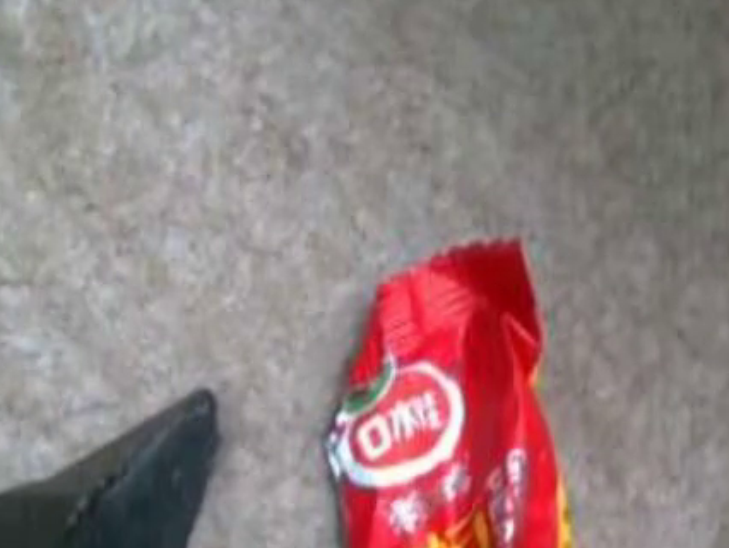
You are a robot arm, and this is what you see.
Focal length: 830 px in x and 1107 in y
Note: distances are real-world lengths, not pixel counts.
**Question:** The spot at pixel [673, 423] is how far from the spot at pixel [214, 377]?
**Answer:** The distance separating the spot at pixel [214, 377] and the spot at pixel [673, 423] is roughly 0.077 m.

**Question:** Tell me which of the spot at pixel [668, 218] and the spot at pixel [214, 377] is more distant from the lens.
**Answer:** Of the pair the spot at pixel [668, 218] and the spot at pixel [214, 377], the one farther out is the spot at pixel [668, 218].

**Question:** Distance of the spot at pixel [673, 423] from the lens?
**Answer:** The spot at pixel [673, 423] sits 0.138 m from the camera.

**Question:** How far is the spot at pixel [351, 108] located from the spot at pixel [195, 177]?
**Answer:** The spot at pixel [351, 108] and the spot at pixel [195, 177] sit about 0.026 m from each other.

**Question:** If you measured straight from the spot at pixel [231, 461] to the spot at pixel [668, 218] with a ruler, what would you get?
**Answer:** The vector from the spot at pixel [231, 461] to the spot at pixel [668, 218] has a length of 0.084 m.

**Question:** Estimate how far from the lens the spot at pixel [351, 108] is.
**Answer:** The z-distance from the camera to the spot at pixel [351, 108] is 0.140 m.

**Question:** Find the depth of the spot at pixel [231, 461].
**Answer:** From the lens, the spot at pixel [231, 461] is about 0.122 m away.

